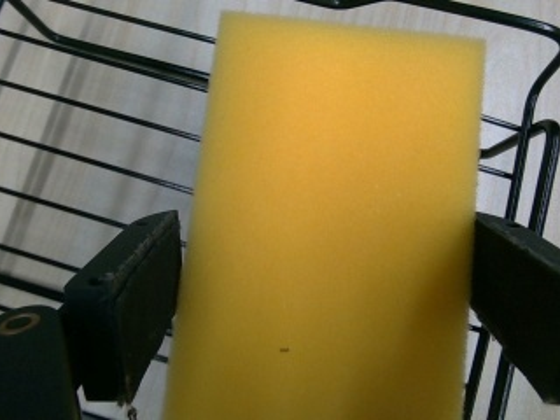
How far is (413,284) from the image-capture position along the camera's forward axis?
7.7 cm

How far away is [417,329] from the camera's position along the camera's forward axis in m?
0.076

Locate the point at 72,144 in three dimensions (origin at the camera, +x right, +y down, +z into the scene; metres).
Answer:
(-0.087, -0.028, 0.161)

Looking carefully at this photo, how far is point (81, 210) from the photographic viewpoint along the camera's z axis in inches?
6.08

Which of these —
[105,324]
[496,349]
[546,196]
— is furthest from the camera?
[496,349]

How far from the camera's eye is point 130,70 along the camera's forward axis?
0.165m

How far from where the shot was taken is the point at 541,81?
0.127 metres

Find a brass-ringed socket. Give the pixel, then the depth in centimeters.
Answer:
[18,322], 6.4 centimeters

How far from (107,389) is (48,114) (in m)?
0.137

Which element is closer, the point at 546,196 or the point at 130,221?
the point at 546,196

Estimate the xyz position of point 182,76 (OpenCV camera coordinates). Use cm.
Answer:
(-4.2, -5.8, 16.5)

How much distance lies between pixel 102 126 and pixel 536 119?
0.187m

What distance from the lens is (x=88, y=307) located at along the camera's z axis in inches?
2.51

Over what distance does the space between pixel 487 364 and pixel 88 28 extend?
0.220 meters

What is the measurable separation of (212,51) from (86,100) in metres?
0.058

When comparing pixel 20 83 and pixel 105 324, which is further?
pixel 20 83

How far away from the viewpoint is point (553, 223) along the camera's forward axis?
15.7cm

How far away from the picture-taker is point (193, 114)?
163 millimetres
